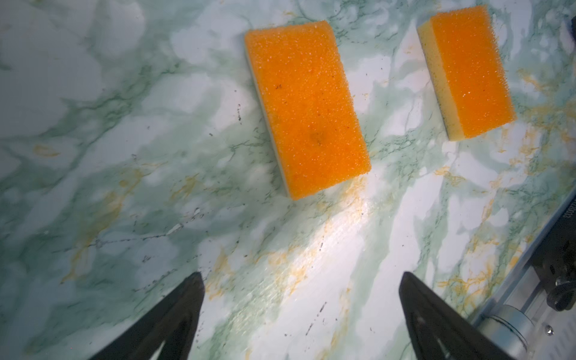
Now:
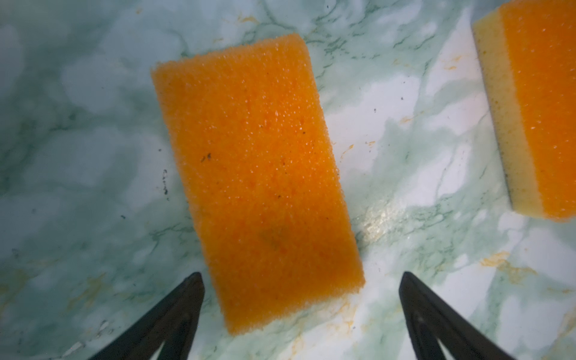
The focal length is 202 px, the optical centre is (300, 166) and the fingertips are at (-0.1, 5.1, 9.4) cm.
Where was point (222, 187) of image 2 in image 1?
[288, 105]
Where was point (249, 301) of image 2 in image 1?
[305, 177]
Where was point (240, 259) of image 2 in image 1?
[299, 150]
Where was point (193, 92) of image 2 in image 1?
[270, 48]
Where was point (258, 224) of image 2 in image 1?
[309, 129]
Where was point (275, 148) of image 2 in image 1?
[317, 84]
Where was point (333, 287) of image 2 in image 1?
[353, 170]
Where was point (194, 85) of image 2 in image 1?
[270, 44]
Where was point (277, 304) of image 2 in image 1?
[321, 180]
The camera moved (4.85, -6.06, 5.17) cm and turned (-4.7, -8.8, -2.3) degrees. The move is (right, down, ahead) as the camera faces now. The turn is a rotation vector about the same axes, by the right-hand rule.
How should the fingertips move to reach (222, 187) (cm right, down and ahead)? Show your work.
In image 1: (288, 105)
Lens distortion: small, but non-square pixels can throw off triangulation
Estimated depth: about 8.8 cm
Right of the camera = (x - centre x) * depth / focal length = (222 - 300) * 8.8 / 202 = -3.4 cm
Down from the camera = (y - centre y) * depth / focal length = (187 - 166) * 8.8 / 202 = 0.9 cm
From the fingertips = (right, down, depth) - fingertips = (-3.4, 0.9, 8.8) - (-0.1, 5.1, 9.4) = (-3.3, -4.2, -0.6) cm
Between the fingers? no
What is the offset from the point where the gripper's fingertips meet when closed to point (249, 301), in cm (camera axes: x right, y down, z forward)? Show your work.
In image 1: (305, 177)
Lens distortion: small
With the camera's turn undone = (305, 177) rotated by (4.7, 8.8, 2.3) degrees = (336, 161)
Disparity in y = 161 - 301 = -140 px
Pixels from centre = 161 - 166 = -5 px
Depth = (focal length * move down - pixels from centre * move ahead) / disparity = (202 * (-6.06) - (-5) * 5.17) / (-140) = (-1224.12 - (-25.85)) / (-140) = -1198.27 / (-140) = 8.6 cm
Right of the camera: about -2.2 cm
Down from the camera: about 5.4 cm
From the fingertips = (right, down, depth) - fingertips = (-2.2, 5.4, 8.6) - (-0.1, 5.1, 9.4) = (-2.1, 0.3, -0.8) cm
Between the fingers? maybe
